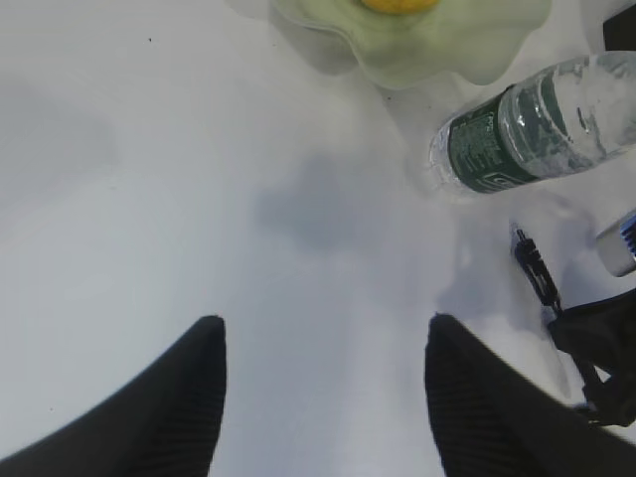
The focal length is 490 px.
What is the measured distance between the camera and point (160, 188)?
11.56 inches

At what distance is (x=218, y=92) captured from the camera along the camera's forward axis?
312 mm

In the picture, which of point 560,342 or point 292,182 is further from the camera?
point 560,342

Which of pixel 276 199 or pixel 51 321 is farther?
pixel 276 199

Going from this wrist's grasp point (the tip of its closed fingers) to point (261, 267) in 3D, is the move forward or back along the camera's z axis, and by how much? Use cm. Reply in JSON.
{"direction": "forward", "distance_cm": 18.7}

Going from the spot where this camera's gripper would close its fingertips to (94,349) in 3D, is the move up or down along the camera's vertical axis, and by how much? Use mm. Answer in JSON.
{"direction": "down", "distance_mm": 38}

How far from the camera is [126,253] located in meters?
0.284

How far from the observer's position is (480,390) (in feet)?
0.282

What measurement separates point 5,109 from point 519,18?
32.3 centimetres

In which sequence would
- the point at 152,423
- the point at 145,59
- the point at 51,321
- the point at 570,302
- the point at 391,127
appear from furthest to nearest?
the point at 570,302, the point at 391,127, the point at 145,59, the point at 51,321, the point at 152,423

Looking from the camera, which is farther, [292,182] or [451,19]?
[451,19]

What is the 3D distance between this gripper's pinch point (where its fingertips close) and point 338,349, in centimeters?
20.3

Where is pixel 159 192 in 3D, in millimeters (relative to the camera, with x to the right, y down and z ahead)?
(-95, -18, 293)

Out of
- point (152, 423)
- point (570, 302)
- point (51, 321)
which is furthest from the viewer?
point (570, 302)

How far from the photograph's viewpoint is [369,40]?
1.150ft

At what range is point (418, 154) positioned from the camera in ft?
1.159

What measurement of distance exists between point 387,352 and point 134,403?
266 millimetres

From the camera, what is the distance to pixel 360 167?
337 mm

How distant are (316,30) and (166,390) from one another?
30.3 cm

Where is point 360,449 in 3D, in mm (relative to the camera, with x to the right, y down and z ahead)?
(27, 145, 315)

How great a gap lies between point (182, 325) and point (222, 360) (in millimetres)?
187

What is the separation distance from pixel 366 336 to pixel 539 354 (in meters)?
0.141

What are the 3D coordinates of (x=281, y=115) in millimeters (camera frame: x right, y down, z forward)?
(-24, -71, 324)

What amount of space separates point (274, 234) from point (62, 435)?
0.243 m

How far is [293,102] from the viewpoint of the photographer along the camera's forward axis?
327 mm

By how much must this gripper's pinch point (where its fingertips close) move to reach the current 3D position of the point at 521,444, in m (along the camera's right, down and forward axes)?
(0.026, 0.000, -0.051)

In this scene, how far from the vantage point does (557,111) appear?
25.2 cm
